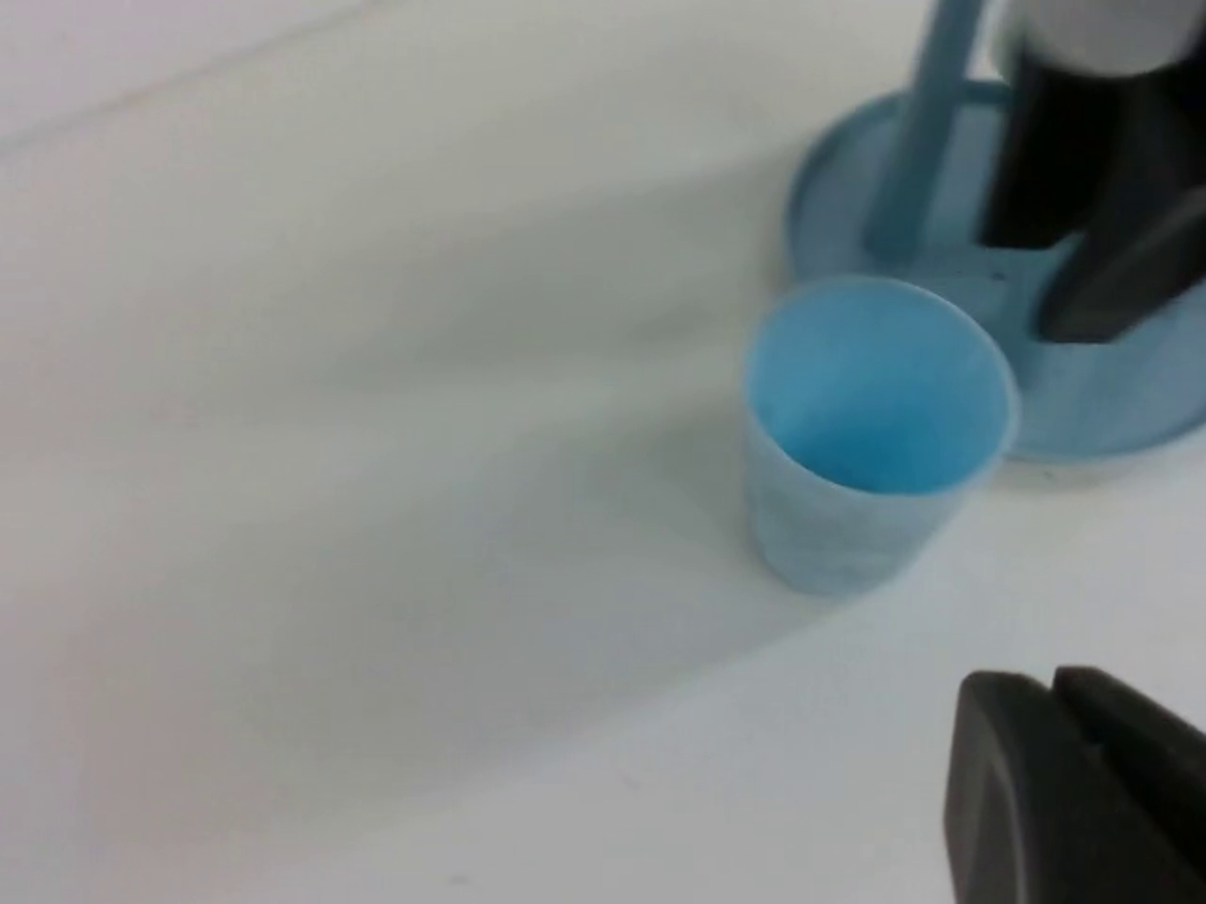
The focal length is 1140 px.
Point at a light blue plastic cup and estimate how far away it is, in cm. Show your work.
Pixel: (880, 396)
Endpoints: (754, 535), (957, 307)
Size in the image = √((957 - 754)² + (535 - 307)²) = 305 px
True size ≈ 9.7 cm
Depth = focal length · true size / size in the image = 1140 · 9.7 / 305 = 36.3 cm
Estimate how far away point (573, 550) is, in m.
0.39
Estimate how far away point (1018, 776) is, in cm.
8.9
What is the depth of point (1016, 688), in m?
0.11
